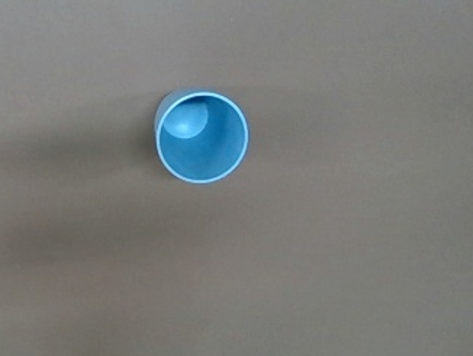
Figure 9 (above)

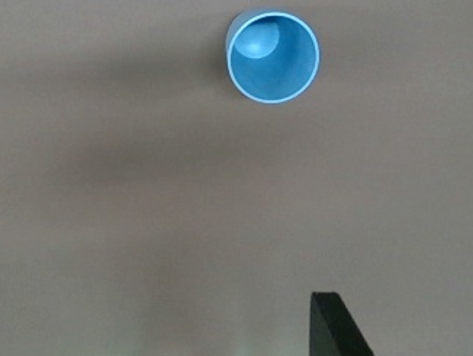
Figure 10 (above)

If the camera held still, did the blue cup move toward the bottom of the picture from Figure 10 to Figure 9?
yes
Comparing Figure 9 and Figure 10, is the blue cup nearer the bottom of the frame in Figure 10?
no
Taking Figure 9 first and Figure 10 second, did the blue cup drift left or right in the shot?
right
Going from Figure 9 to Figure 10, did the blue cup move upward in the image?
yes
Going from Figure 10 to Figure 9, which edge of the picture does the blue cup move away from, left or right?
right
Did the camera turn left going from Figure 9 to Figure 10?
yes
